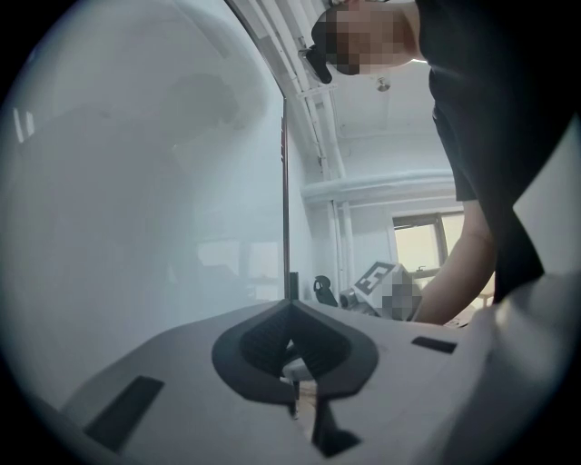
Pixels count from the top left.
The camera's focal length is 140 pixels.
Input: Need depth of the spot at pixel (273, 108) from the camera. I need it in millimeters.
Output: It's roughly 270 mm from the lens.
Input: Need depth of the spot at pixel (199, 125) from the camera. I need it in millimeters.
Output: It's roughly 95 mm from the lens.
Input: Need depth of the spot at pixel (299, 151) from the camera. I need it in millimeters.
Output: It's roughly 1756 mm from the lens.
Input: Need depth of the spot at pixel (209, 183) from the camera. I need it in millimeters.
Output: It's roughly 113 mm from the lens.
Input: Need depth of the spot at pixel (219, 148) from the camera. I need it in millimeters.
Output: It's roughly 122 mm from the lens.
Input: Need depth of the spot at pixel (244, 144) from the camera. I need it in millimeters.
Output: It's roughly 164 mm from the lens.
